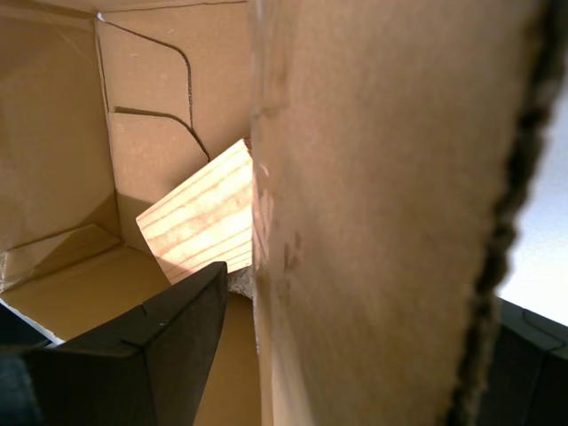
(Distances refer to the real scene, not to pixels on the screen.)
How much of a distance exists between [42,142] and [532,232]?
32.0 centimetres

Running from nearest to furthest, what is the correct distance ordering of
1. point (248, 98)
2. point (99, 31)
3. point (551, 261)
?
point (551, 261), point (248, 98), point (99, 31)

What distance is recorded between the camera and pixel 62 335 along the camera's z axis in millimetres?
225

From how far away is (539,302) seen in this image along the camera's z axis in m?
0.174

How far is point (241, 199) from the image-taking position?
0.616 feet

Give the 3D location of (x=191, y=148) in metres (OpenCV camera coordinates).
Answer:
(-0.071, -0.050, 0.250)

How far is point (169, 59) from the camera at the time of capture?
0.784 feet

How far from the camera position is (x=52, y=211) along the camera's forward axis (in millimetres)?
270

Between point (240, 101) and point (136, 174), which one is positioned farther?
point (136, 174)

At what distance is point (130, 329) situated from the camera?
0.066 m

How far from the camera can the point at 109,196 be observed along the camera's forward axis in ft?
1.013

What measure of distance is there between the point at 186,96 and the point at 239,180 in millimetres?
98

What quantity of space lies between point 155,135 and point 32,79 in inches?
3.47

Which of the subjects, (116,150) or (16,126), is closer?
(16,126)

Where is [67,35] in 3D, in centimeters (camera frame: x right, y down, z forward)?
(-16.3, -13.5, 25.2)

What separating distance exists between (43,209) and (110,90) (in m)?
0.107

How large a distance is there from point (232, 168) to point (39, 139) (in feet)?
0.562

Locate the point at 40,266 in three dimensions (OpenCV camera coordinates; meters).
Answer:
(-0.196, 0.038, 0.271)

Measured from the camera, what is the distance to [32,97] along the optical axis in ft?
0.796

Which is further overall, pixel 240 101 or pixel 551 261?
pixel 240 101

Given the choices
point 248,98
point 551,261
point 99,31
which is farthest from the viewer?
point 99,31

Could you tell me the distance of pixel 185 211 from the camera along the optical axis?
21.3 centimetres
